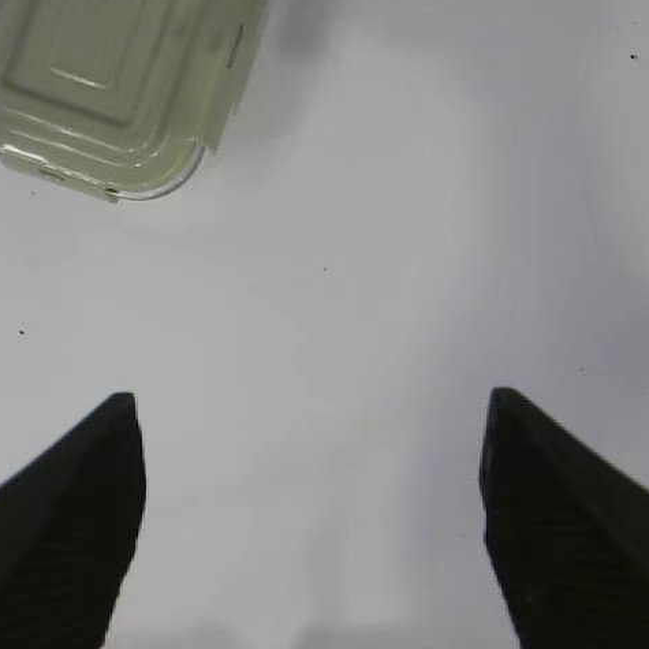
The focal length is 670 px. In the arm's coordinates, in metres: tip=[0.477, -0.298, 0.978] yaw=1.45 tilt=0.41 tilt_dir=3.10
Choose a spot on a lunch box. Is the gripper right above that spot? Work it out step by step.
Lunch box: at (101, 84)
Going straight down, the gripper lands at: (314, 343)
Offset right in the image ≈ -0.081 m
Offset up in the image ≈ 0.105 m
Image right, in the arm's axes = (cos(yaw), sin(yaw)) = (cos(1.45), sin(1.45)) = (0.121, 0.993)
Image up, in the arm's axes = (-sin(yaw), cos(yaw)) = (-0.993, 0.121)
Move = offset right × image right + offset up × image up = -0.081 × (0.121, 0.993) + 0.105 × (-0.993, 0.121) = (-0.114, -0.068) m
New position = tip + move = (0.477, -0.298) + (-0.114, -0.068) = (0.363, -0.366) m
Length of the move = √((-0.114)² + (-0.068)²) = 0.133 m
Lined up (within 0.02 m)? 0.133 ≥ 0.02, so no
